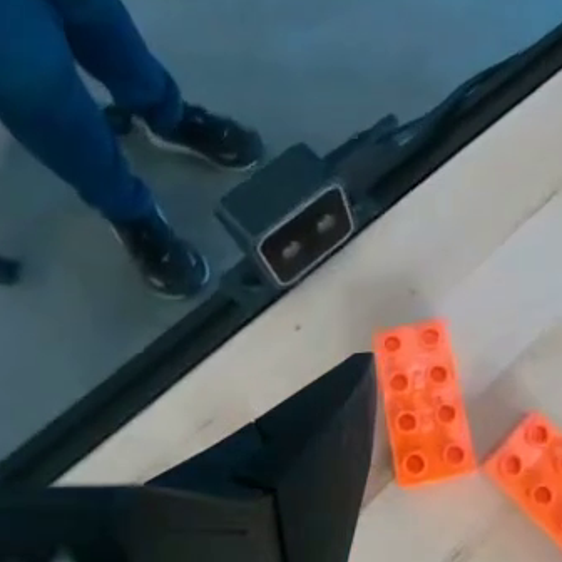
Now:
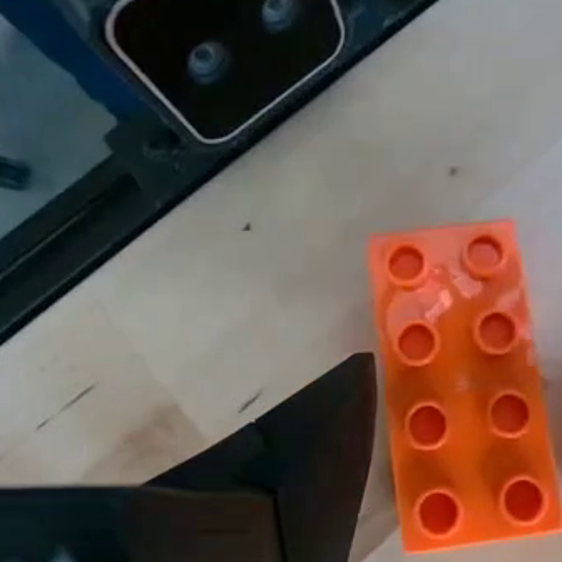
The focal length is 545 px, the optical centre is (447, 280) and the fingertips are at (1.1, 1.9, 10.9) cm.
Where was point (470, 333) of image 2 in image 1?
[426, 378]
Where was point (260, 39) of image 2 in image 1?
[315, 236]
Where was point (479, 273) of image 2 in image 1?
[427, 347]
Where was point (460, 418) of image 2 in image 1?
[423, 418]
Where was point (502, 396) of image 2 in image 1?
[442, 405]
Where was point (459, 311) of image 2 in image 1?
[419, 368]
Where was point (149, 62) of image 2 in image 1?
[269, 255]
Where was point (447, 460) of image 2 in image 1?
[417, 439]
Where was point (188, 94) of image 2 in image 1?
[280, 265]
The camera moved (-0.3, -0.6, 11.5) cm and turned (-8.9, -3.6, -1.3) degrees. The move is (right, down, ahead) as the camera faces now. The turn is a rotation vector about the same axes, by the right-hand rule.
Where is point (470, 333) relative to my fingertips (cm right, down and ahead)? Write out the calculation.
Same point in image 1: (426, 378)
Lens distortion: small
Corrected for the turn = (426, 378) rotated by (8.9, 3.6, 1.3) degrees = (459, 292)
Disparity in y = 292 - 333 = -41 px
Pixels from centre = 292 - 280 = 12 px
Depth = (focal length · move down - pixels from centre · move ahead) / disparity = (545 · (-0.6) - 12 · 11.5) / (-41) = (-327 - 138) / (-41) = -465 / (-41) = 11.3 cm
Right of the camera = (x - centre x) · depth / focal length = (470 - 447) · 11.3 / 545 = 0.5 cm
Down from the camera = (y - centre y) · depth / focal length = (333 - 280) · 11.3 / 545 = 1.1 cm
Offset = (right, down, depth) - fingertips = (0.5, 1.1, 11.3) - (1.1, 1.9, 10.9) = (-0.6, -0.8, 0.4) cm
Is that point where the fingertips would close? maybe
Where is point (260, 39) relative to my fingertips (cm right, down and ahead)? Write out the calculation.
Same point in image 1: (315, 236)
Lens distortion: small
Corrected for the turn = (315, 236) rotated by (8.9, 3.6, 1.3) degrees = (350, 147)
Disparity in y = 147 - 39 = 108 px
Pixels from centre = 147 - 280 = -133 px
Depth = (focal length · move down - pixels from centre · move ahead) / disparity = (545 · (-0.6) - (-133) · 11.5) / 108 = (-327 - (-1529.5)) / 108 = 1202.5 / 108 = 11.1 cm
Right of the camera = (x - centre x) · depth / focal length = (260 - 447) · 11.1 / 545 = -3.8 cm
Down from the camera = (y - centre y) · depth / focal length = (39 - 280) · 11.1 / 545 = -4.9 cm
Offset = (right, down, depth) - fingertips = (-3.8, -4.9, 11.1) - (1.1, 1.9, 10.9) = (-4.9, -6.8, 0.2) cm
Is that point where the fingertips would close? no
